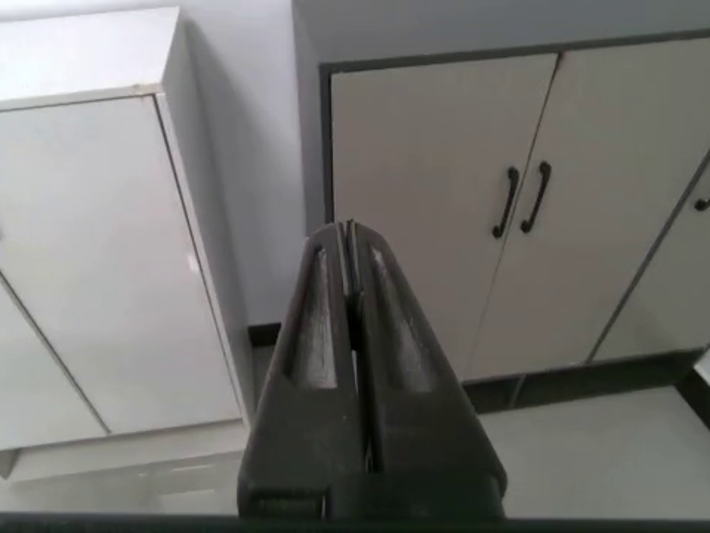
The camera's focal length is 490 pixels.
From the camera's point of view, is pixel 354,58 more than 30 in away? (yes/no)
Answer: No.
From the camera's point of view, is pixel 105,453 more than 20 in away? (yes/no)
Answer: Yes.
From the camera's point of view, is pixel 571,324 more than 100 in away? (yes/no)
Answer: No.
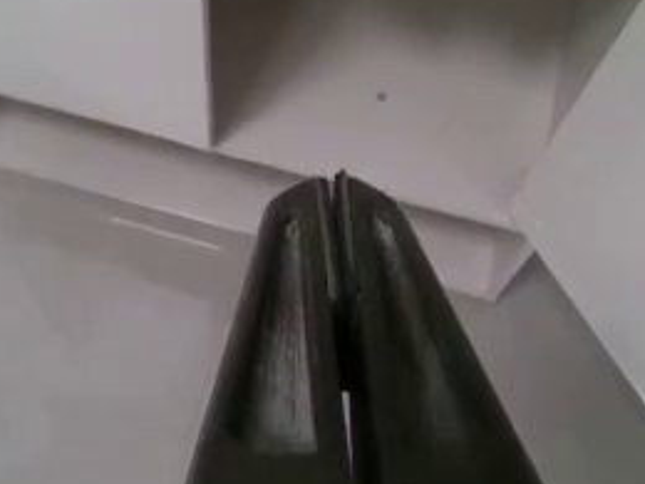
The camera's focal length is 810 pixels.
From the camera's point of view, is pixel 571,137 more than 33 in away? (yes/no)
Answer: No.
From the camera's point of view, is pixel 529,63 more than 20 in away? (yes/no)
Answer: Yes.
From the camera's point of view, is pixel 83,390 more than 10 in away? (yes/no)
Answer: Yes.
